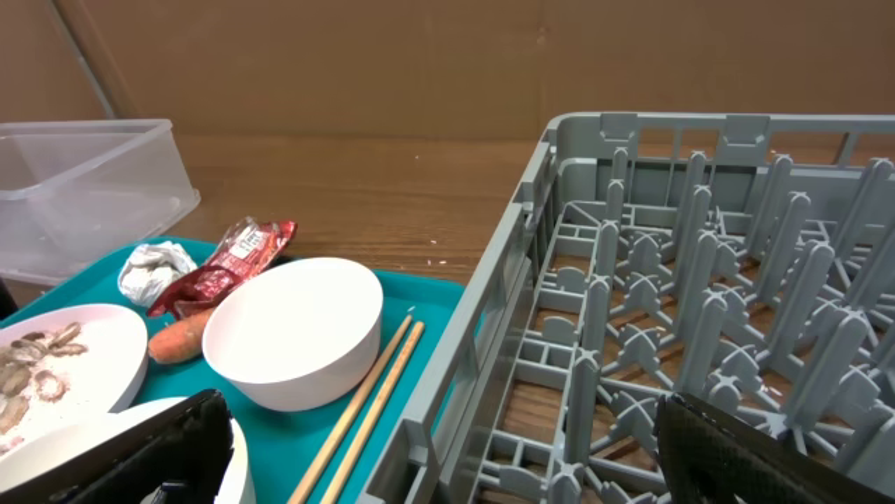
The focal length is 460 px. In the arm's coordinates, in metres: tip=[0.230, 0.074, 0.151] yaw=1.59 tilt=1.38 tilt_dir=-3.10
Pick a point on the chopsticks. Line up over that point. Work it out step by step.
Chopsticks: at (382, 395)
Going straight down, the gripper lands: below the picture
Offset right in the picture: about -0.058 m
Offset up in the picture: about 0.127 m
Picture right, in the arm's axes = (cos(yaw), sin(yaw)) = (cos(1.59), sin(1.59)) = (-0.019, 1.000)
Picture up, in the arm's axes = (-sin(yaw), cos(yaw)) = (-1.000, -0.019)
Move = offset right * picture right + offset up * picture up = -0.058 * (-0.019, 1.000) + 0.127 * (-1.000, -0.019) = (-0.126, -0.060) m
New position = tip + move = (0.230, 0.074) + (-0.126, -0.060) = (0.104, 0.014) m
Length of the move = sqrt((-0.126)^2 + (-0.060)^2) = 0.140 m
Lined up to begin with (within 0.02 m)? 0.140 >= 0.02, so no
